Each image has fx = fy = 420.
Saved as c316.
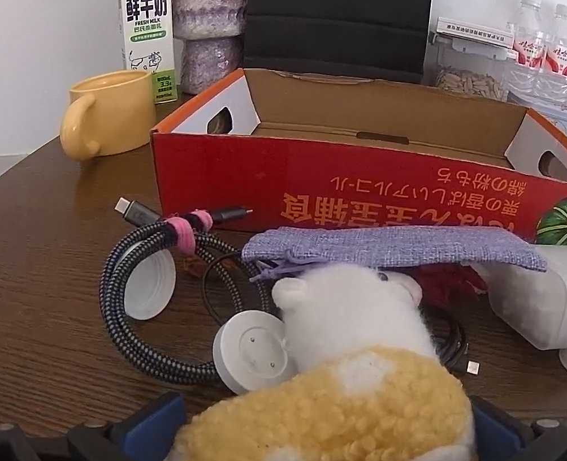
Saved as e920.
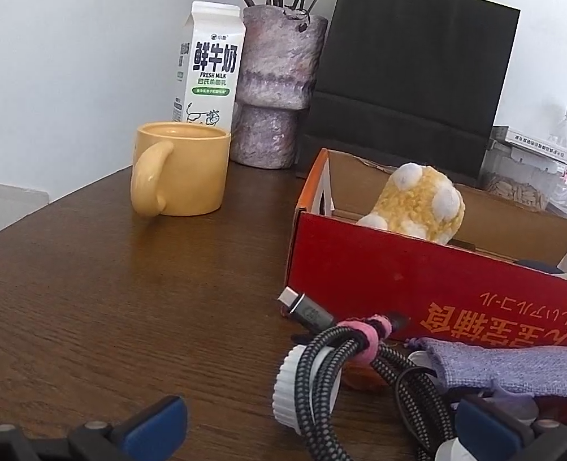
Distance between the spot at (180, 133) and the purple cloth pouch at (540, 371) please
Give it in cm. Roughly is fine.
40 cm
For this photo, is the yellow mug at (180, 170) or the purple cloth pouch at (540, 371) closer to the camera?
The purple cloth pouch
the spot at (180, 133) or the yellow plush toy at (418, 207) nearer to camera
The yellow plush toy at (418, 207)
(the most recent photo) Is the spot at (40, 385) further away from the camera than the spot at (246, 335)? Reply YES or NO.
NO
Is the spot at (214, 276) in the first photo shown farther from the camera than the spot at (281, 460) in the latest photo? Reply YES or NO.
YES
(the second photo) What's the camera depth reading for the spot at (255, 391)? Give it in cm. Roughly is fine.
20 cm
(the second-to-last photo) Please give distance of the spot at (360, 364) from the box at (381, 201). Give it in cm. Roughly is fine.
15 cm
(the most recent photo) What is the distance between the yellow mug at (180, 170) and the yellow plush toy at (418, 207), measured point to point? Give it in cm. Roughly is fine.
22 cm
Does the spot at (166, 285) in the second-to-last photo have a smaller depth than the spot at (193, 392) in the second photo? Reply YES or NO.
NO
